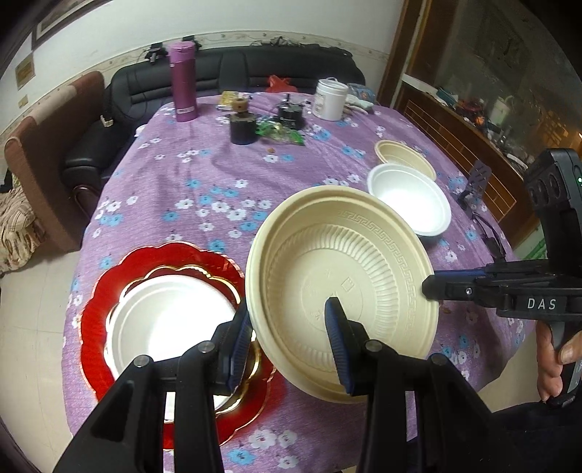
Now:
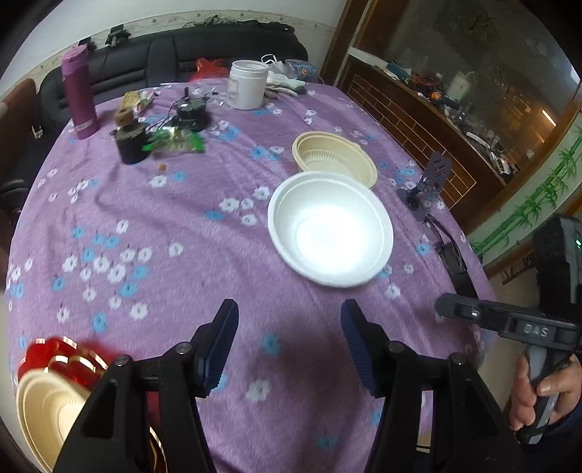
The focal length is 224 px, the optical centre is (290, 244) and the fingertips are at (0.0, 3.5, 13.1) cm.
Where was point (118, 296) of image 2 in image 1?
[238, 230]
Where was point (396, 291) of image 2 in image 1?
[454, 256]
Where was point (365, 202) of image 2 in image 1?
[430, 190]
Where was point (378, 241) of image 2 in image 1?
[440, 216]
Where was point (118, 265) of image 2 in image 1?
[239, 209]
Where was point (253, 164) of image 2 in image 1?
[345, 158]
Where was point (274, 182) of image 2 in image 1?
[363, 171]
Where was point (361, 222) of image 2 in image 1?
[427, 205]
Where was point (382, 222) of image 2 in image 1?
[442, 204]
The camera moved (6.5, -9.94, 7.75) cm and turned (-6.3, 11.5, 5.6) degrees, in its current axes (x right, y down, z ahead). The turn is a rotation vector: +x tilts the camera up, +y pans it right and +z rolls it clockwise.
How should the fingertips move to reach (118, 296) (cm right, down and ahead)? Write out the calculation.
Same point in image 1: (238, 230)
Lens distortion: too large to triangulate
Depth ~ 19.3 cm
Right of the camera ~ -19.5 cm
Down from the camera ~ 5.9 cm
Offset = (right, down, depth) - fingertips = (-19.5, 5.9, 19.3) - (0.0, 3.5, 13.1) = (-19.5, 2.4, 6.2) cm
Between the fingers? no
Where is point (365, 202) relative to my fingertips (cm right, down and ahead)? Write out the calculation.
Same point in image 1: (430, 190)
Lens distortion: too large to triangulate
Depth ~ 28.1 cm
Right of the camera ~ 9.9 cm
Down from the camera ~ -5.6 cm
Offset = (right, down, depth) - fingertips = (9.9, -5.6, 28.1) - (0.0, 3.5, 13.1) = (9.9, -9.1, 15.0) cm
Between the fingers? no
